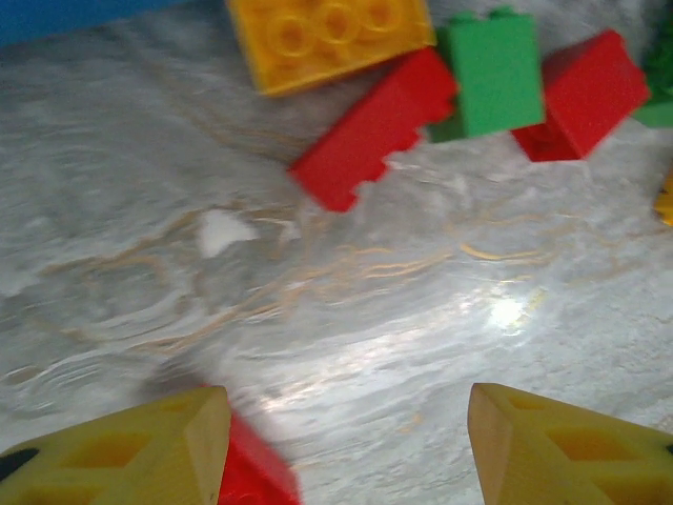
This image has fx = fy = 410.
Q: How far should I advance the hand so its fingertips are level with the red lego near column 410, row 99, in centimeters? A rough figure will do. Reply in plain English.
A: In the pointing direction, the distance still to close between the jaws and the red lego near column 410, row 99 is 8 cm.
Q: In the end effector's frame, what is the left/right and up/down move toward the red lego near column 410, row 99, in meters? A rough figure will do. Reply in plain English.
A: To center the red lego near column 410, row 99 on the tool axis, the gripper moves 0.02 m right and 0.06 m up.
